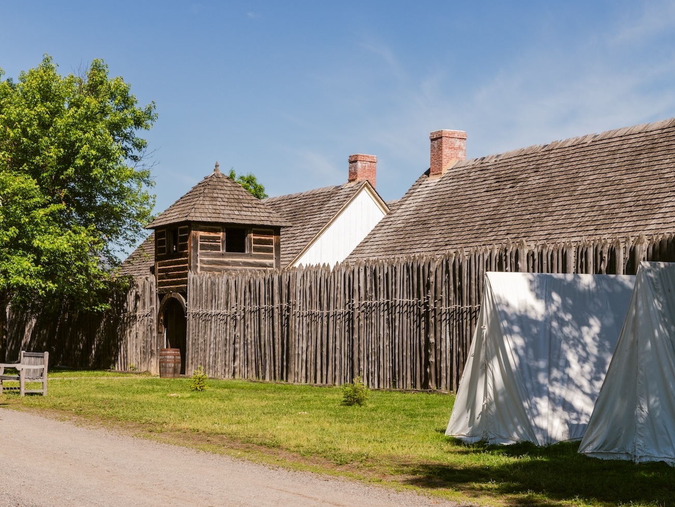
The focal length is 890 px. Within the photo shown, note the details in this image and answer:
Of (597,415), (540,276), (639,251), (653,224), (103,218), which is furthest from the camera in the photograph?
(103,218)

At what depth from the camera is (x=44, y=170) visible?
26.9 m

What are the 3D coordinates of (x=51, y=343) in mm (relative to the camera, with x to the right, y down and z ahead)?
(-9553, 3007, 29707)

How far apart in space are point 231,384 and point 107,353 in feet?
27.1

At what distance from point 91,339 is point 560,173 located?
15.1 m

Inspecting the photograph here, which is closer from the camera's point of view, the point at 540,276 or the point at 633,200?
the point at 540,276

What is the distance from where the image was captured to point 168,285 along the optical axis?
83.2 ft

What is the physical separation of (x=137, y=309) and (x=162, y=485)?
60.9 ft

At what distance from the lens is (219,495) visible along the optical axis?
284 inches

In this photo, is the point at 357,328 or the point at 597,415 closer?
the point at 597,415

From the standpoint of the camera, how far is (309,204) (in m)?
33.0

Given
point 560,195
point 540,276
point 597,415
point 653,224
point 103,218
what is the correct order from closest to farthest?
1. point 597,415
2. point 540,276
3. point 653,224
4. point 560,195
5. point 103,218

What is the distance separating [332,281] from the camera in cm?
1923

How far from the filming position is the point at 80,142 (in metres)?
26.5

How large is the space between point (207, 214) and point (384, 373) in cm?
925

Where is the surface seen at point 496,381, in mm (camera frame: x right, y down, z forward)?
(1899, 1524, 10621)

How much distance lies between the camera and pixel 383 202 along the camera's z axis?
106 ft

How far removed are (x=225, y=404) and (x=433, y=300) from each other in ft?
14.7

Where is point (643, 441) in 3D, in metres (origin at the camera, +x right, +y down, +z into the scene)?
(3.04, 1.87, 8.82)

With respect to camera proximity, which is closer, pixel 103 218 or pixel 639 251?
pixel 639 251

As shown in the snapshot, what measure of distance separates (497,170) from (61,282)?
40.9 ft

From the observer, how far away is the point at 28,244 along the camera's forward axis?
23976mm

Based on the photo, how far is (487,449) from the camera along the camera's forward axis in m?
9.89
